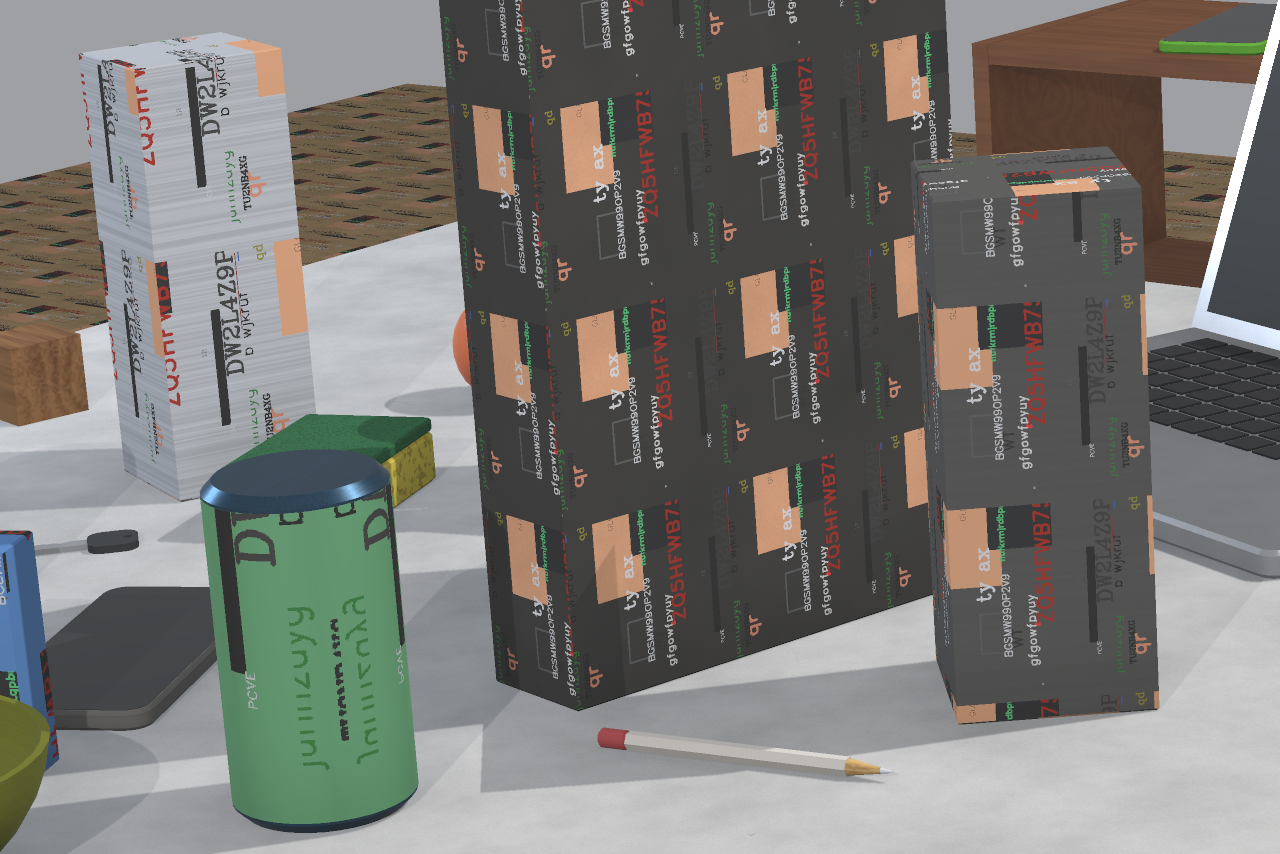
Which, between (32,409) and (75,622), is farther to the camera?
(32,409)

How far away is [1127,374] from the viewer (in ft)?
4.26

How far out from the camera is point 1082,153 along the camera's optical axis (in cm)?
134.0

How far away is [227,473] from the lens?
1.27 meters

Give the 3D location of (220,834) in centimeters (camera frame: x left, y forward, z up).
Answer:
(14.6, 127.6, -14.2)

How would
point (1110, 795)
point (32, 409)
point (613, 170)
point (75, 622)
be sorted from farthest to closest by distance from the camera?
point (32, 409), point (75, 622), point (613, 170), point (1110, 795)

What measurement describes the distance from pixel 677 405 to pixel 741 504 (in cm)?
5.3

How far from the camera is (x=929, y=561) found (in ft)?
4.83

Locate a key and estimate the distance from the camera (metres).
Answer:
[95,543], 1.620 metres

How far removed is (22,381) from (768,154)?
0.58m

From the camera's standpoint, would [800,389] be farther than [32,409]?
No

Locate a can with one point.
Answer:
(310, 639)

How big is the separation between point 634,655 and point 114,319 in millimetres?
436

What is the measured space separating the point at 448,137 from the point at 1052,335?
19.635 ft

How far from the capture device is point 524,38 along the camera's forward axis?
1306 millimetres

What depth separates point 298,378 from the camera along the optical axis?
5.590 ft

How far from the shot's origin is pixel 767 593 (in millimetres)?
1422

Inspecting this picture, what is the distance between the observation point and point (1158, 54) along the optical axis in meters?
2.41

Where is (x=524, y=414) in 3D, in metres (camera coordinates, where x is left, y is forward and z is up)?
(0.043, 1.357, 0.005)
